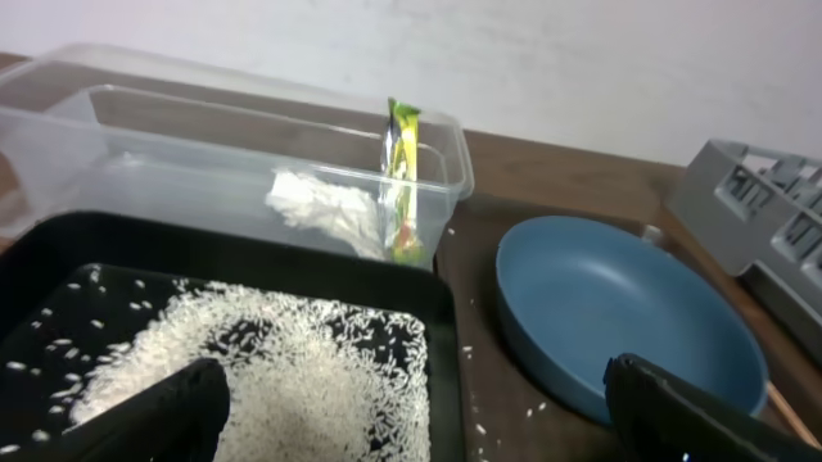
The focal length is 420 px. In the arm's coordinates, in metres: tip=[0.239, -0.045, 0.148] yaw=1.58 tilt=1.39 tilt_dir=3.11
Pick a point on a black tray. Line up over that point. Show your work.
Black tray: pixel (84, 238)
Going straight down, the gripper lands: below the image
Offset right in the image ~ -0.193 m
Offset up in the image ~ 0.160 m
Image right, in the arm's axes = (cos(yaw), sin(yaw)) = (cos(1.58), sin(1.58)) = (-0.009, 1.000)
Image up, in the arm's axes = (-sin(yaw), cos(yaw)) = (-1.000, -0.009)
Move = offset right * image right + offset up * image up = -0.193 * (-0.009, 1.000) + 0.160 * (-1.000, -0.009) = (-0.158, -0.194) m
Target = tip + move = (0.239, -0.045) + (-0.158, -0.194) = (0.081, -0.239) m
Length of the move = sqrt((-0.158)**2 + (-0.194)**2) = 0.250 m
Lined up already (within 0.02 m)? 0.250 >= 0.02, so no
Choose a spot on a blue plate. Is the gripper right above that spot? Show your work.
Blue plate: pixel (604, 299)
Going straight down, the gripper lands: below the image
Offset right in the image ~ 0.211 m
Offset up in the image ~ 0.208 m
Image right, in the arm's axes = (cos(yaw), sin(yaw)) = (cos(1.58), sin(1.58)) = (-0.009, 1.000)
Image up, in the arm's axes = (-sin(yaw), cos(yaw)) = (-1.000, -0.009)
Move = offset right * image right + offset up * image up = 0.211 * (-0.009, 1.000) + 0.208 * (-1.000, -0.009) = (-0.210, 0.209) m
Target = tip + move = (0.239, -0.045) + (-0.210, 0.209) = (0.029, 0.164) m
Length of the move = sqrt((-0.210)**2 + 0.209**2) = 0.296 m
Lined up (within 0.02 m)? 0.296 >= 0.02, so no
